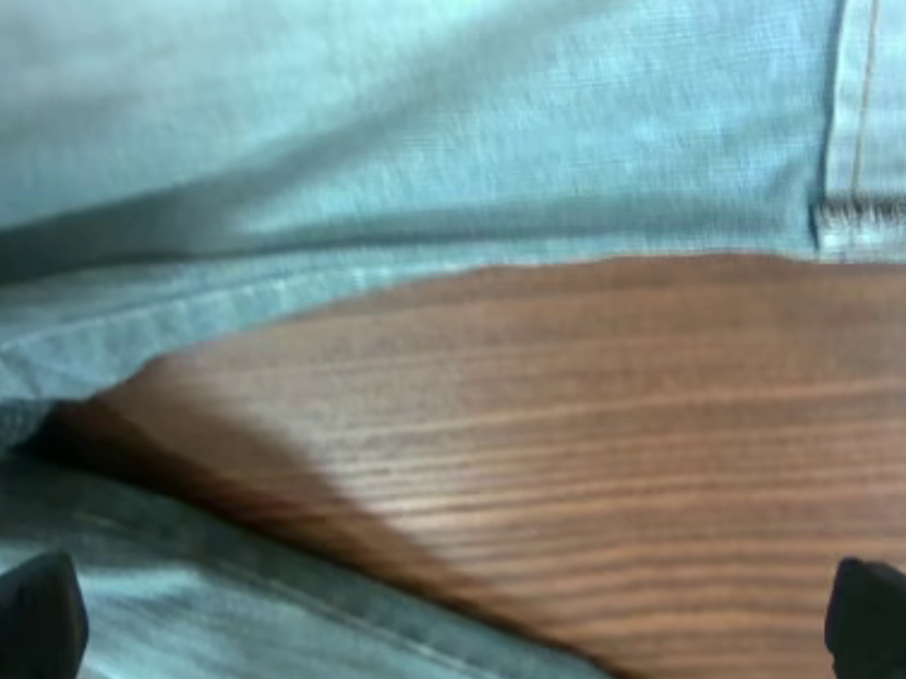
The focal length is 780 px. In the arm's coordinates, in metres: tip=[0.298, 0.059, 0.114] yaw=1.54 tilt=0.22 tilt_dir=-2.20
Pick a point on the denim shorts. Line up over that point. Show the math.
Denim shorts: pixel (125, 116)
Spot straight below the gripper: (559, 302)
Offset right in the picture ~ -0.126 m
Offset up in the picture ~ 0.048 m
Picture right, in the arm's axes = (cos(yaw), sin(yaw)) = (cos(1.54), sin(1.54)) = (0.031, 1.000)
Picture up, in the arm's axes = (-sin(yaw), cos(yaw)) = (-1.000, 0.031)
Move = offset right * picture right + offset up * picture up = -0.126 * (0.031, 1.000) + 0.048 * (-1.000, 0.031) = (-0.052, -0.125) m
Target = tip + move = (0.298, 0.059) + (-0.052, -0.125) = (0.246, -0.066) m
Length of the move = sqrt((-0.052)**2 + (-0.125)**2) = 0.135 m
Lined up before the move (within 0.02 m)? 0.135 >= 0.02, so no
